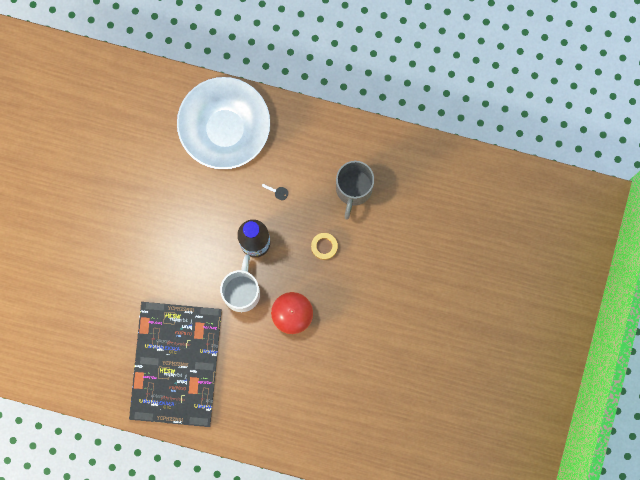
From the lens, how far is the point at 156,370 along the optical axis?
376.4cm

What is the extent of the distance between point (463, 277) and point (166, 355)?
0.607m

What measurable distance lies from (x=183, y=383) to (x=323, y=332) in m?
0.293

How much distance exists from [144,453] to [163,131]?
3.518 feet

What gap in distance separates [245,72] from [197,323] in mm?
1098

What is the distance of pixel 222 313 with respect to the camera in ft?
12.433

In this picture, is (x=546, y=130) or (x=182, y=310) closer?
(x=182, y=310)

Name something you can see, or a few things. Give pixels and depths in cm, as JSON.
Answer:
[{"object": "bottle", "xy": [254, 238], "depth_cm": 360.3}, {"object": "book", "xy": [175, 364], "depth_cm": 376.5}]

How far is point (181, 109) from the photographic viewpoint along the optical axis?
12.371ft

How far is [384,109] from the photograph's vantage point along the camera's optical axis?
4.697 metres

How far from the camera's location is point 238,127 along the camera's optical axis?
3.826m

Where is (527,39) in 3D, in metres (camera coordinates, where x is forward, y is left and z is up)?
(4.715, -0.511, 0.494)

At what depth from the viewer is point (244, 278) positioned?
3.793m

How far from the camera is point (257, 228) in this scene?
357.5 cm

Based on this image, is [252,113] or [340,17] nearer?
[252,113]

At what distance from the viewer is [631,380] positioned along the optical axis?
462.4 centimetres

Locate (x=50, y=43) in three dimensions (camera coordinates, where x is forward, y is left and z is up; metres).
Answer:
(3.849, 0.542, 0.395)
